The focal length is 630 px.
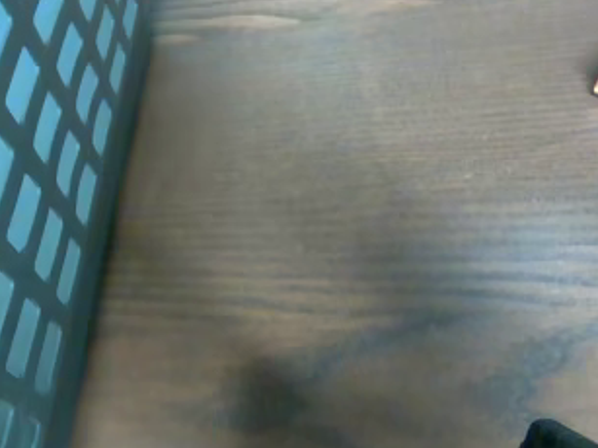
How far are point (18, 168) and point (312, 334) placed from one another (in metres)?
0.14

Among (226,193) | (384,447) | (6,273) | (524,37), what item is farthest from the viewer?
(524,37)

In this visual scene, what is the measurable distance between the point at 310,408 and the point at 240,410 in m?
0.03

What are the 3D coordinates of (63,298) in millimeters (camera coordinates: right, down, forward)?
(-89, 28, 230)

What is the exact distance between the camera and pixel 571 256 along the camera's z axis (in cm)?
27.0

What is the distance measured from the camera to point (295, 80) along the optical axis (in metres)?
0.34

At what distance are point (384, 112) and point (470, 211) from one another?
67mm

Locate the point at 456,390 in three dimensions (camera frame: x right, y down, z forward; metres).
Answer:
(0.059, 0.063, 0.249)

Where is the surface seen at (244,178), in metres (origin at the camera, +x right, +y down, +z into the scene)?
(-0.027, -0.022, 0.308)

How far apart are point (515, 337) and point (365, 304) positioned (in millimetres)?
58

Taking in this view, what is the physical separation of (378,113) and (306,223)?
0.07 meters

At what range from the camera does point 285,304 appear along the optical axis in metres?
0.27

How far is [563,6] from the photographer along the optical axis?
337 millimetres

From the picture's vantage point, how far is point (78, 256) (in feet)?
0.81

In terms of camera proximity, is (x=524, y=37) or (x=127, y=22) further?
(x=524, y=37)

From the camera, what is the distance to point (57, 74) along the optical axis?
0.718 feet

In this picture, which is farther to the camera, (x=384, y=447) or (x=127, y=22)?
(x=127, y=22)

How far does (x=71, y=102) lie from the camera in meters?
0.23

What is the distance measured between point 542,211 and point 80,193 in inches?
7.56

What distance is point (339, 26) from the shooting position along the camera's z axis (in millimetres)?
351

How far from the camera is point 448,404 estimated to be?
24.7 centimetres

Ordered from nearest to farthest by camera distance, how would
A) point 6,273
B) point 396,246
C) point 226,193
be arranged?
point 6,273, point 396,246, point 226,193

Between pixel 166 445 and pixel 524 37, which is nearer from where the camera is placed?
pixel 166 445
